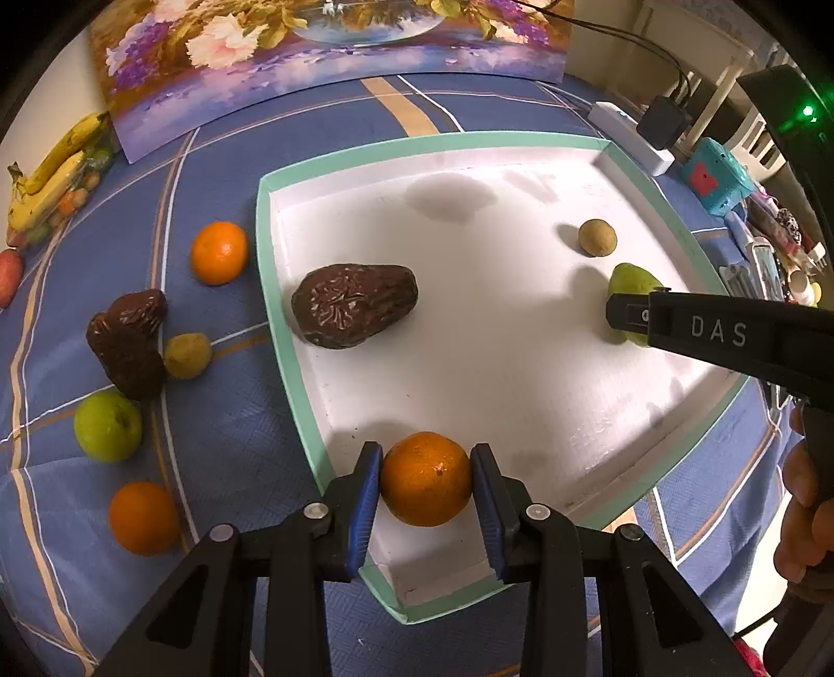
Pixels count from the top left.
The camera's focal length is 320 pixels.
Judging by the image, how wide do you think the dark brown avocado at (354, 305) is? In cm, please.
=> 3.4 cm
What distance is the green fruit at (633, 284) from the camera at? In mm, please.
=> 142 mm
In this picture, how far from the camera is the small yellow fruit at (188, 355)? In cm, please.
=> 12.3 cm
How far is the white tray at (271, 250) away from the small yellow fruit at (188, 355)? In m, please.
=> 0.067 m
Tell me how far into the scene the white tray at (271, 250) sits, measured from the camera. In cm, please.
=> 14.0 cm
